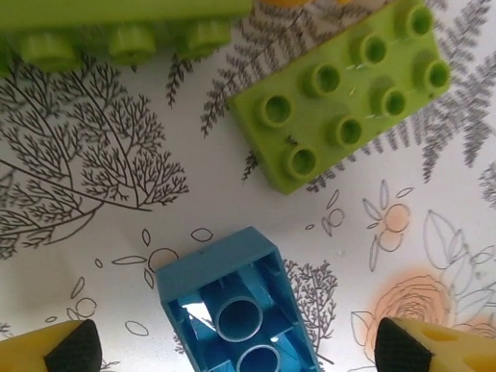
To set a sponge in the opposite half of the image from the long green brick at column 83, row 12, should the robot put it in the right or left half? Answer: right
Printed on a clear overhead transparency and flipped over, which side of the blue brick at column 246, row 343 would the long green brick at column 83, row 12 show up on, right or left? Answer: right
